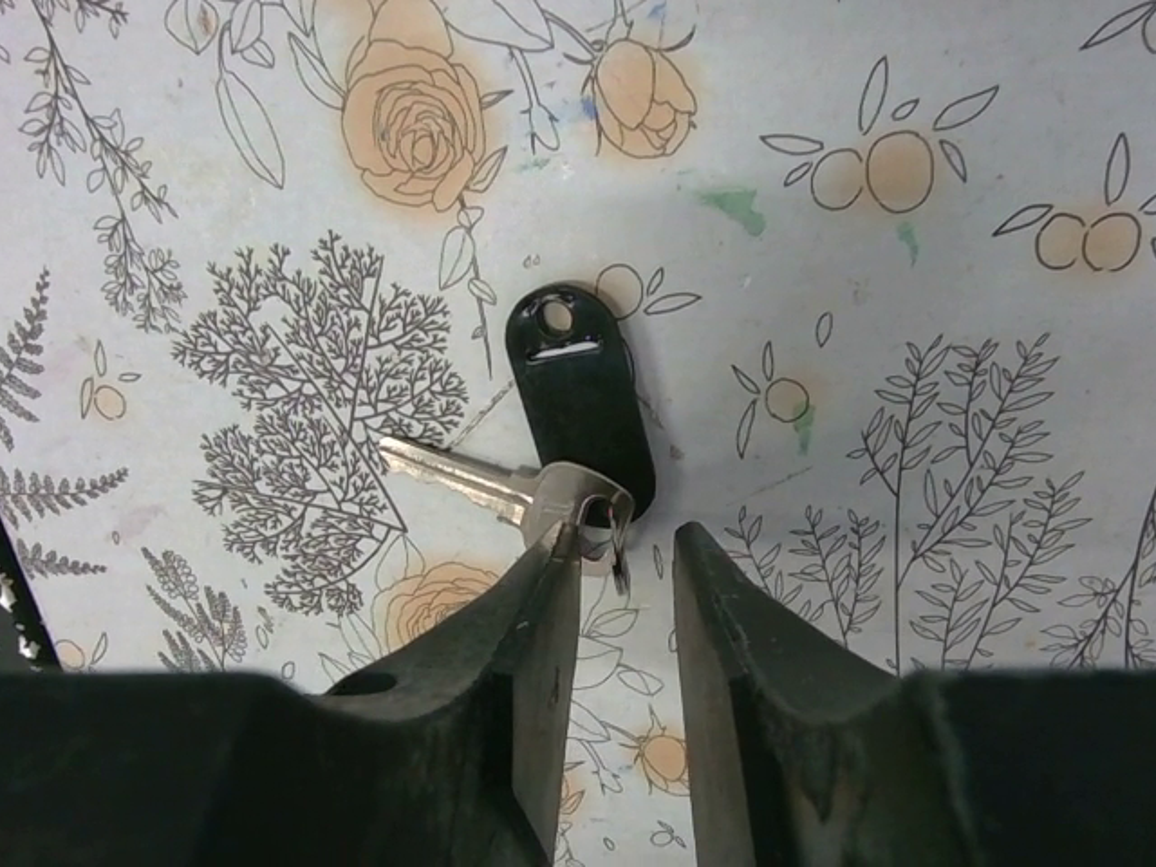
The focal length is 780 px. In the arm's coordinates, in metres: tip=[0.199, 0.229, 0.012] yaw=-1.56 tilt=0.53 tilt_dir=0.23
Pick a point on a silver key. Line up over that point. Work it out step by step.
Silver key: at (544, 497)
Going straight down, the gripper lands at: (627, 527)
Offset right in the image: about -0.016 m
Offset up in the image: about 0.006 m
Image right, in the arm's axes = (cos(yaw), sin(yaw)) = (cos(-1.56), sin(-1.56)) = (0.011, -1.000)
Image up, in the arm's axes = (-sin(yaw), cos(yaw)) = (1.000, 0.011)
Move = offset right * image right + offset up * image up = -0.016 * (0.011, -1.000) + 0.006 * (1.000, 0.011) = (0.006, 0.016) m
Goal = tip + move = (0.199, 0.229) + (0.006, 0.016) = (0.205, 0.245) m
Distance to move = sqrt(0.006^2 + 0.016^2) = 0.017 m
Lined up before moving (within 0.02 m)? 0.017 < 0.02, so yes
